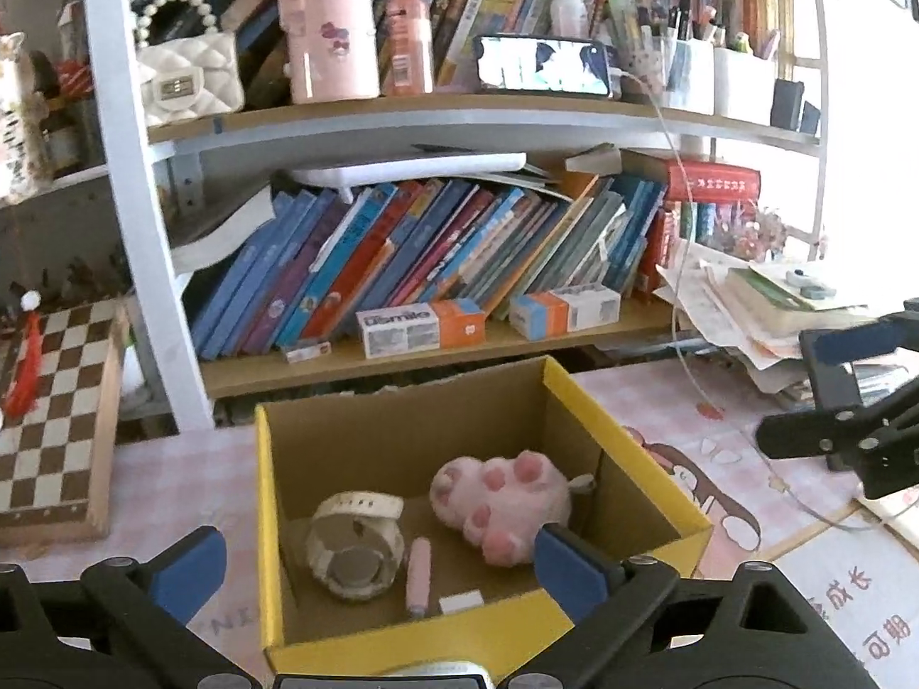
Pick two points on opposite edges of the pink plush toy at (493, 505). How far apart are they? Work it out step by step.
Real size ≈ 8.1 cm
Edge pixels: (464, 539), (541, 453)
Size in pixels = √((541 − 464)² + (539 − 453)²) = 115 px
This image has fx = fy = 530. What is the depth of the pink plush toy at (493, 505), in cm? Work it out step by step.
Depth = focal length × real size / size in pixels = 530 × 8.1 / 115 = 37.3 cm
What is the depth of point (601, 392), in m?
0.585
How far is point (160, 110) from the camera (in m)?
0.422
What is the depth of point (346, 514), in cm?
33.1
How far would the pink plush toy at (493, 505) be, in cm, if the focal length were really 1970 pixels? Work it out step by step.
Depth = focal length × real size / size in pixels = 1970 × 8.1 / 115 = 138.8 cm
